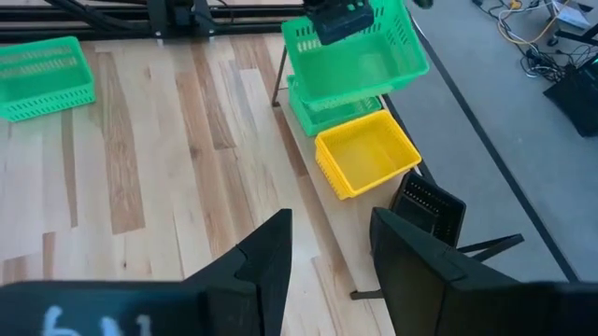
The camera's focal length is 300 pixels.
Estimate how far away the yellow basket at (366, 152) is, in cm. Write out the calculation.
True span ≈ 16.1 cm
Edge pixels: (323, 172), (403, 132)
Span in pixels = √((403 - 323)² + (172 - 132)²) = 89 px
Depth = focal length × true span / span in pixels = 300 × 16.1 / 89 = 54.3 cm
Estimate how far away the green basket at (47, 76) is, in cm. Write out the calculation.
True span ≈ 12.1 cm
Edge pixels: (37, 42), (49, 112)
Span in pixels = √((49 - 37)² + (112 - 42)²) = 71 px
Depth = focal length × true span / span in pixels = 300 × 12.1 / 71 = 51.1 cm
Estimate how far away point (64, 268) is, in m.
0.422
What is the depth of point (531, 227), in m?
1.779
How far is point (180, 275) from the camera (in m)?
0.454
